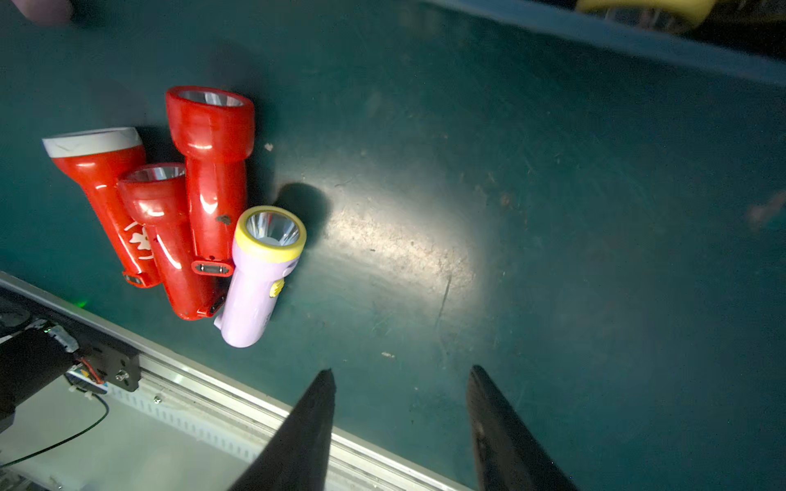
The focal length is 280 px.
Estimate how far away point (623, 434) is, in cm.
23.2
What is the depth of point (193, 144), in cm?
16.1
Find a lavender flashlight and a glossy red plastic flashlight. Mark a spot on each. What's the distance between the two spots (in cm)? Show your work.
Lavender flashlight: pixel (268, 242), depth ≈ 18.5 cm
Glossy red plastic flashlight: pixel (211, 115), depth ≈ 15.5 cm
Offset across the image ≈ 7.0 cm
Depth offset = 18.5 − 15.5 = 3.0 cm
Distance = √(offset across the image² + depth offset²) = √(7.0² + 3.0²) = 7.6 cm
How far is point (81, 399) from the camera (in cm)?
40.6
